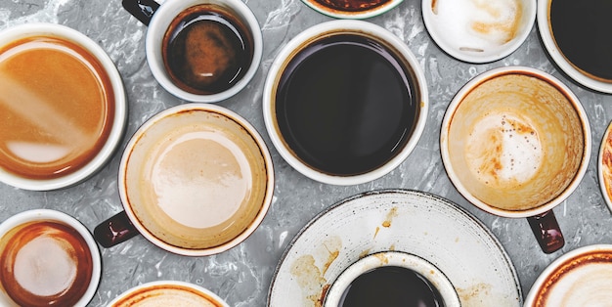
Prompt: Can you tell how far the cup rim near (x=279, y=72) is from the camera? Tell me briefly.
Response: 47.1 centimetres, roughly.

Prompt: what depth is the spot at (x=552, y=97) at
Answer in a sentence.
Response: The spot at (x=552, y=97) sits about 49.0 centimetres away.

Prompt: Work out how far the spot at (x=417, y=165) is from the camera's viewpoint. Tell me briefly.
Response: 50.8 centimetres from the camera.

